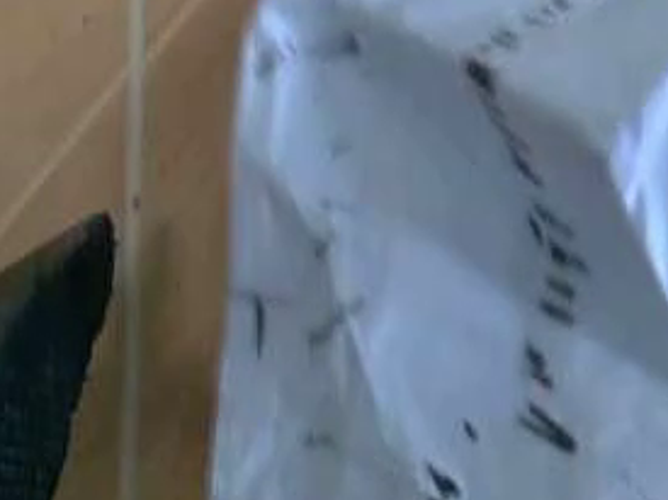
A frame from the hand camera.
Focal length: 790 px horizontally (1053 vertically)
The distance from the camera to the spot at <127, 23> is 17 cm.
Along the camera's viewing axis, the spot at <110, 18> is 17 cm out.
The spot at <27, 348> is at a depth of 10 cm.
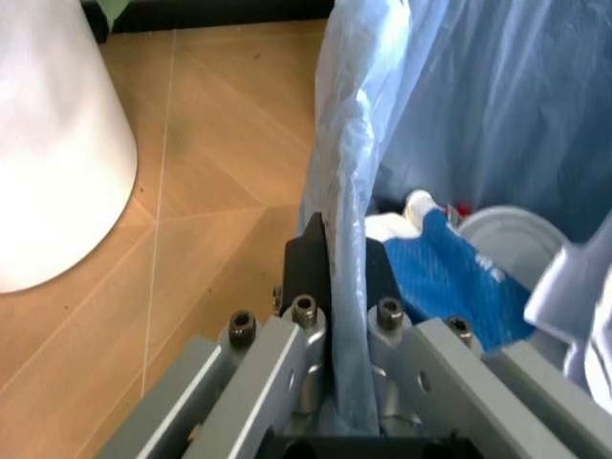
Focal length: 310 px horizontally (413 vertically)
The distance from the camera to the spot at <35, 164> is 39 cm.
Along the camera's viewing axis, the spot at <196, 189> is 59 cm out.
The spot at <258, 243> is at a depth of 55 cm.
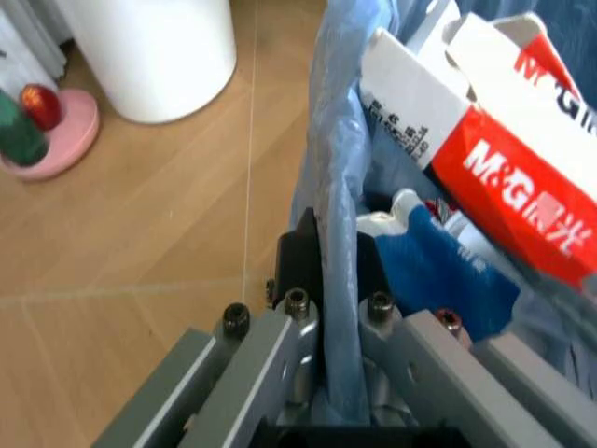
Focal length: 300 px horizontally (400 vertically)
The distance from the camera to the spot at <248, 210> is 56 cm.
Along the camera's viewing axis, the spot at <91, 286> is 51 cm out.
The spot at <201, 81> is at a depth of 65 cm.
